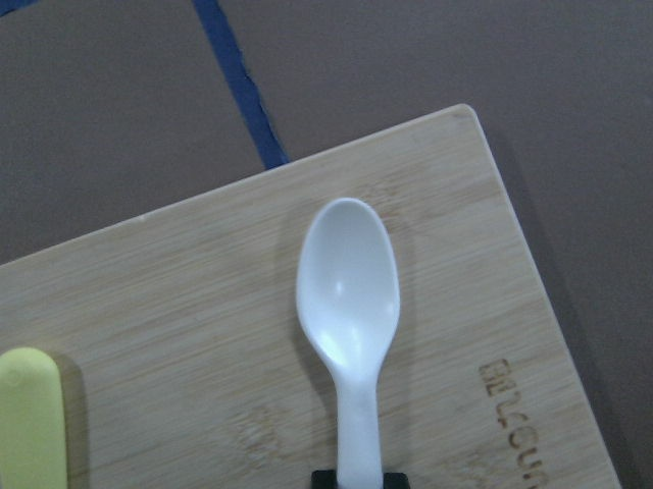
[request] I'd like the distance from the camera to the surface at (329, 96). Give it in cm. Leave out the unit.
[reply] 17.8
[request] Which has the larger depth value, the surface at (379, 309) or the surface at (363, 47)?
[reply] surface at (363, 47)
[request] the depth at the surface at (303, 33) in cm? Leave out the unit.
[reply] 18.0
[request] How much is the distance from the surface at (303, 33) to the surface at (363, 47) in cm? Leave out the unit.
[reply] 2.4
[request] Estimate how far from the lens the surface at (291, 194) is. Give it in cm. Leave out the unit.
[reply] 16.0
[request] In the actual world, the surface at (150, 268) is how far from the surface at (291, 194) in cm? Leave out the unit.
[reply] 5.3
